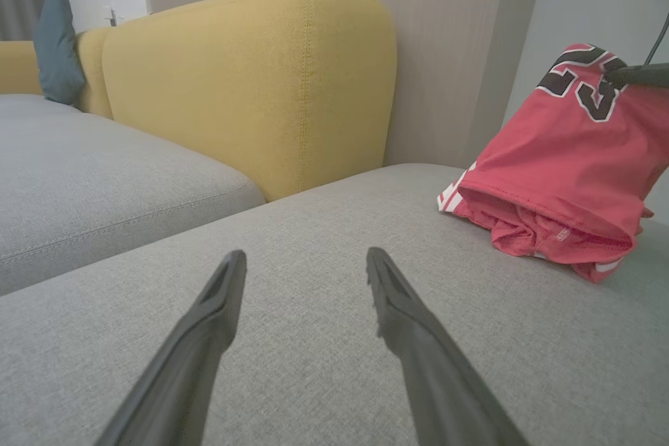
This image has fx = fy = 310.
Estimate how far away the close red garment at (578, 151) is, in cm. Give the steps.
Physical size ≈ 17.4 cm
Opposite edges: (516, 255), (616, 89)
Size in pixels = sqrt((616 - 516)^2 + (255 - 89)^2) = 194 px
Distance from the camera = focal length * physical size / size in pixels = 310 * 17.4 / 194 = 27.8 cm
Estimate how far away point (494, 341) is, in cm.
18.8
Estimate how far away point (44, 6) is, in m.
1.26
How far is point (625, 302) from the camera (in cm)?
23.5
